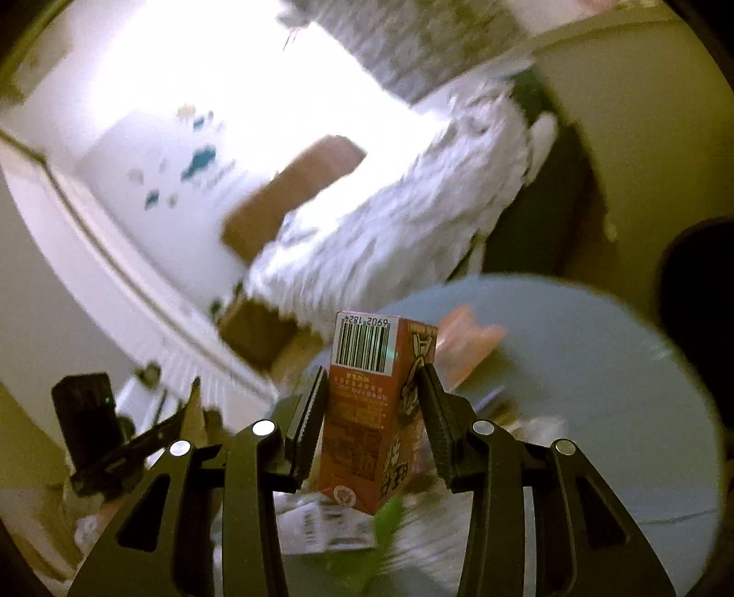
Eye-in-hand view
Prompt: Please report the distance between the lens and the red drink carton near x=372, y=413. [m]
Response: 0.101 m.

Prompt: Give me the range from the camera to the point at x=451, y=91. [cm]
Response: 146.4 cm.

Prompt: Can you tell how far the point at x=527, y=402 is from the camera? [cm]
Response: 19.2 cm.

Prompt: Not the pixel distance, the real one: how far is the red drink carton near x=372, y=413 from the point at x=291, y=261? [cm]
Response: 172.7 cm.

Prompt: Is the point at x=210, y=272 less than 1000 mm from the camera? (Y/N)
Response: N.

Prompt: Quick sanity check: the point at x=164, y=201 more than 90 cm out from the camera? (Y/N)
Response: Y.

